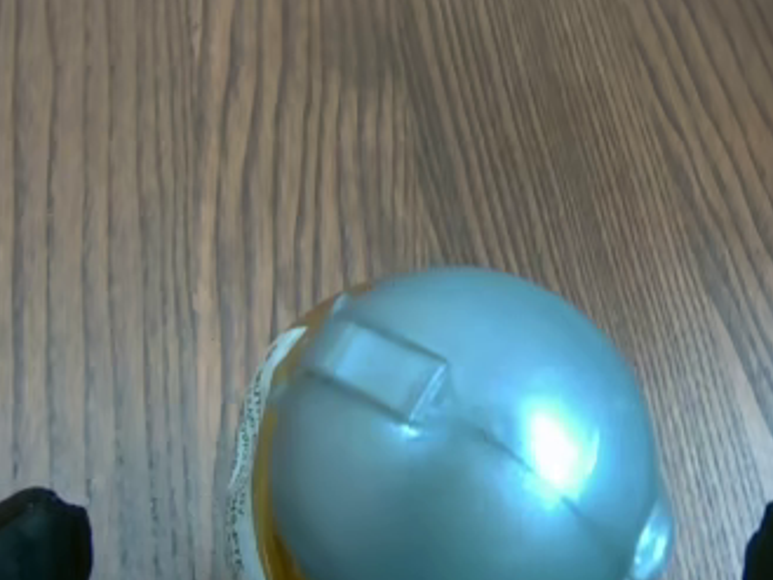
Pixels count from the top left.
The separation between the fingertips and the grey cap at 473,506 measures 45 mm.
